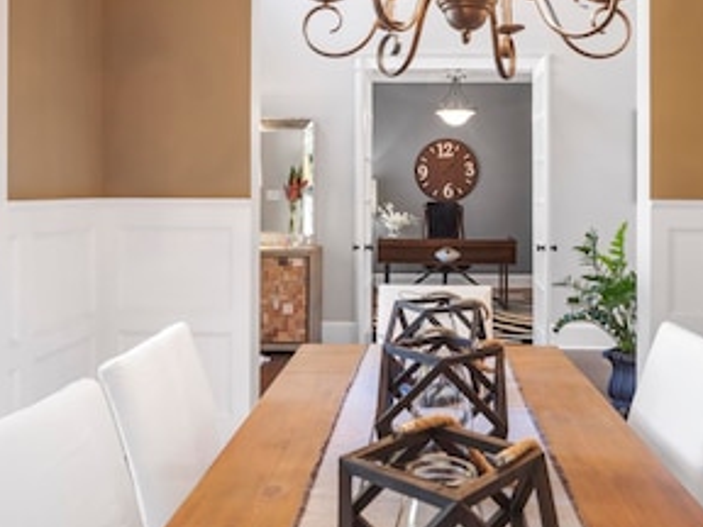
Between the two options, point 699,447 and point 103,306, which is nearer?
point 699,447

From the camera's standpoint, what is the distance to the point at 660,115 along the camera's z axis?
136 inches

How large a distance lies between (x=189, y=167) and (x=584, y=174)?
3.40 meters

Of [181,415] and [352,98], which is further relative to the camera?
[352,98]

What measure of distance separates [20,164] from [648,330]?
267 centimetres

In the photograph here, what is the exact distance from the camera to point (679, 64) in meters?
3.40

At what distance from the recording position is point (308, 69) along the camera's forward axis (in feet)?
20.6

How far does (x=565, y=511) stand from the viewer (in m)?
1.31

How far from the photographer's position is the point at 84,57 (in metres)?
3.48

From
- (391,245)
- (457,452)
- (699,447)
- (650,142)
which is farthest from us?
(391,245)

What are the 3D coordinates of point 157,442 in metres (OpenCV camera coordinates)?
(-0.39, 0.36, 1.73)

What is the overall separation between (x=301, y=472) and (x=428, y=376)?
28 cm

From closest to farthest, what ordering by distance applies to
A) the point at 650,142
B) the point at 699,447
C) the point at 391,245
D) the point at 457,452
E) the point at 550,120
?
the point at 457,452
the point at 699,447
the point at 650,142
the point at 550,120
the point at 391,245

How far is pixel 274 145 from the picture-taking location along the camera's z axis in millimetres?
6397

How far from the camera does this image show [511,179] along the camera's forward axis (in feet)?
32.4

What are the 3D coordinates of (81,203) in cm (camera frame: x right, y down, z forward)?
(-114, -27, 348)

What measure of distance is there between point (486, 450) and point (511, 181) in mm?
9161

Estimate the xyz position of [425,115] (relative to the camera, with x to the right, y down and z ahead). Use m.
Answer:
(0.94, -1.86, 9.80)

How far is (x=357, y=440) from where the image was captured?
1667 mm

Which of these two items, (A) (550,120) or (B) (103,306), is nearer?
(B) (103,306)

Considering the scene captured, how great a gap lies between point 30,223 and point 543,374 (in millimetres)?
1955

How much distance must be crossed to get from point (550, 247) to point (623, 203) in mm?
1028

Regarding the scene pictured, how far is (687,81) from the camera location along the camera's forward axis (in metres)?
3.41
